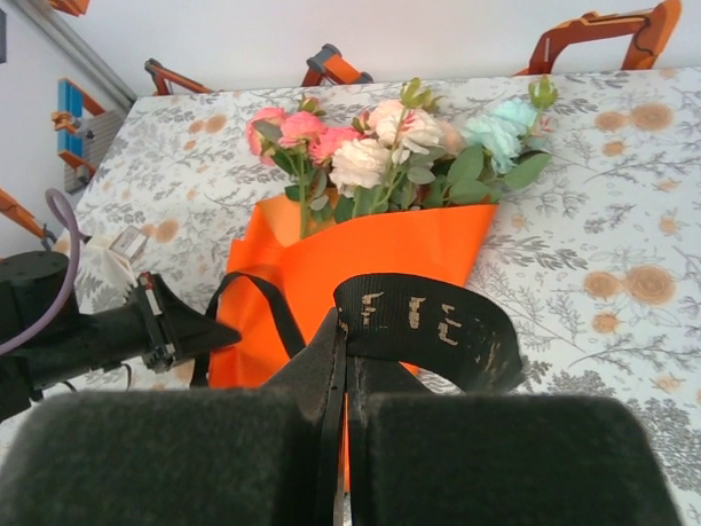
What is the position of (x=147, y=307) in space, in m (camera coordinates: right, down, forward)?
(-0.205, 0.045, 0.455)

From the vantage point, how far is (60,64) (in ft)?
2.58

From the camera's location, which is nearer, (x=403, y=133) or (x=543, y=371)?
(x=543, y=371)

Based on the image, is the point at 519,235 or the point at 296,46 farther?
the point at 296,46

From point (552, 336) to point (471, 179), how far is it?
18.1 cm

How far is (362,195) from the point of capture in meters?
0.50

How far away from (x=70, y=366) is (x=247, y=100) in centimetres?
50.0

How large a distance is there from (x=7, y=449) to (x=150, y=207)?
0.38 meters

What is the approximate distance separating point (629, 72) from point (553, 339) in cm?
34.2

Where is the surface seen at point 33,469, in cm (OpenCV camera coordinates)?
(-2.2, 1.4, 3.1)

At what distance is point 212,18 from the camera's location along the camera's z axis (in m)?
0.66

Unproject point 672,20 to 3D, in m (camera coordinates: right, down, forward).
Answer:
(0.344, -0.259, 0.474)

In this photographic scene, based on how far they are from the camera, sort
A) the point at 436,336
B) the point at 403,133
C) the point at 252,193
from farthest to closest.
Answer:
1. the point at 252,193
2. the point at 403,133
3. the point at 436,336

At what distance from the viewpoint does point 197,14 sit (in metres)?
0.66

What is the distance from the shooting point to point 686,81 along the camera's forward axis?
1.624 ft

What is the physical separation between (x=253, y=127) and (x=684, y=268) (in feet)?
1.68

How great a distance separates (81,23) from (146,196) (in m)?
0.32

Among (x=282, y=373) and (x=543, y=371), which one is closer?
(x=282, y=373)

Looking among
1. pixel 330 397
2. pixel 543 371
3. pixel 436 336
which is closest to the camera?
pixel 330 397

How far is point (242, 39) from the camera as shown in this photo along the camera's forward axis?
682mm

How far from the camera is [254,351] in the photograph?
505mm

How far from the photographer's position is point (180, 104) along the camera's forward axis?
80.4cm

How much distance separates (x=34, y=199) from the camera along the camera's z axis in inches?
30.58
